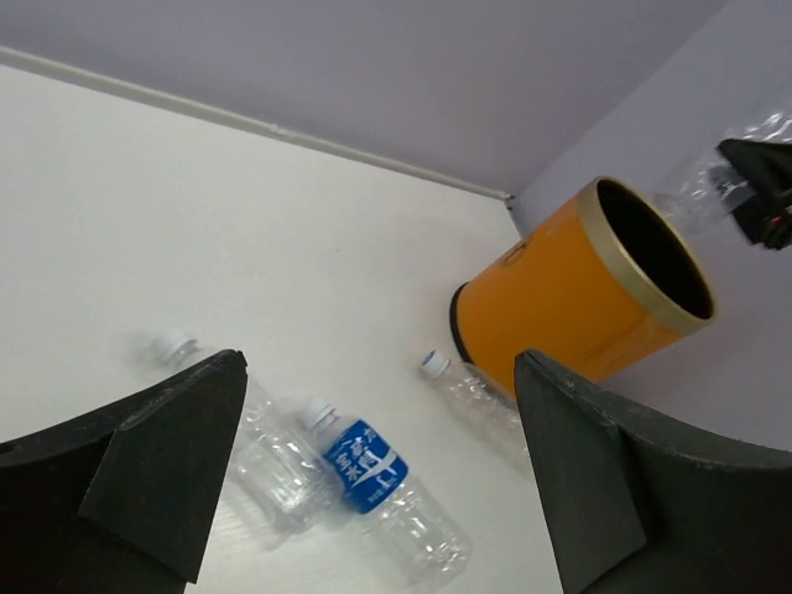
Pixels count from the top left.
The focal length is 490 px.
After a pan to centre the orange cylindrical bin @ (603,287) that goes twice as far as needed, on which side of centre does the orange cylindrical bin @ (603,287) end up, right or left?
(A) right
(B) left
B
A tool is carried from the white cap @ (317,408) straight over to the bottle @ (472,395). Does it head left or right in the picture?
(A) left
(B) right
B
Which should a helper touch first if told to work through the objects from left to right in this photo, the white cap @ (317,408) or the bottle @ (472,395)?
(A) the white cap
(B) the bottle
A
Suppose the orange cylindrical bin @ (603,287) gets nudged to the left in the picture; would it end up more centred?
(A) no
(B) yes
B
